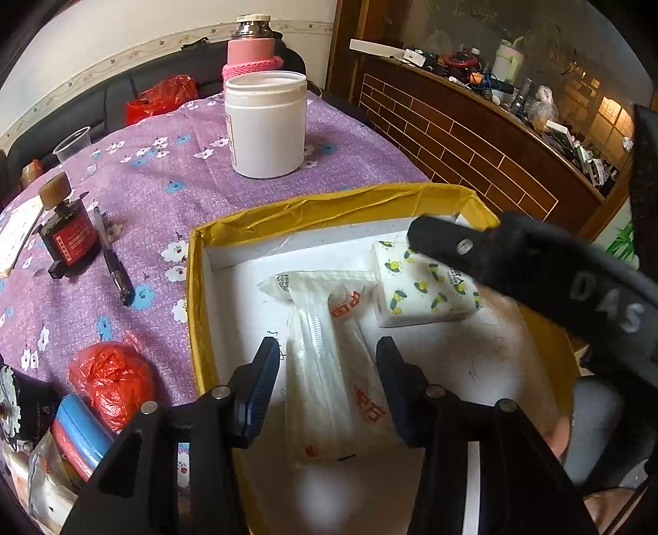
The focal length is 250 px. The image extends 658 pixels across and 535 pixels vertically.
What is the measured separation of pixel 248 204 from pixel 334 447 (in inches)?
8.21

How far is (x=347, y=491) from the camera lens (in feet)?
0.33

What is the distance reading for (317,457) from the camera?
9.9 centimetres

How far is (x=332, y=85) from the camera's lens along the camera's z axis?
3.858 feet

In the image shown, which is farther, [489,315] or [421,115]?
[421,115]

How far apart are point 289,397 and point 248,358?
41 millimetres

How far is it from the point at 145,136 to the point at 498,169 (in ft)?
2.85

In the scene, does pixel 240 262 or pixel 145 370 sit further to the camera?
pixel 240 262

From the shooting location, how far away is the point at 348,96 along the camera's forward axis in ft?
3.68

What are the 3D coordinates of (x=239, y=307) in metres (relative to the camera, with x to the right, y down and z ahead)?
(-0.061, 0.027, 0.163)

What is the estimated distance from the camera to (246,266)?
182mm

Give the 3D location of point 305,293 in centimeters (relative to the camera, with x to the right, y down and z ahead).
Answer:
(-1.3, 1.4, 13.8)

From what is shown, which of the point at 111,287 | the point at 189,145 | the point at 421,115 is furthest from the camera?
the point at 421,115

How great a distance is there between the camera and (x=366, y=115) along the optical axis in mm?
1034

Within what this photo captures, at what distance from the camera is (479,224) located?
201 mm

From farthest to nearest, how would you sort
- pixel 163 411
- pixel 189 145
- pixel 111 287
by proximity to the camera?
pixel 189 145 > pixel 111 287 > pixel 163 411

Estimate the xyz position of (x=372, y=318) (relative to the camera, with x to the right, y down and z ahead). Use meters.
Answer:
(0.029, 0.033, 0.164)

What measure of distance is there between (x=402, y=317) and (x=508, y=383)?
11.0 cm

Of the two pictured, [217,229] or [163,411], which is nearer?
[163,411]

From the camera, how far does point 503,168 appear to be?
57.2cm

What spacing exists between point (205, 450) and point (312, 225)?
0.530 ft

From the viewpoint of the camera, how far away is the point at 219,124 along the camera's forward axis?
328 mm

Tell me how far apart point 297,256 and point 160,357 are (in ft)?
0.41
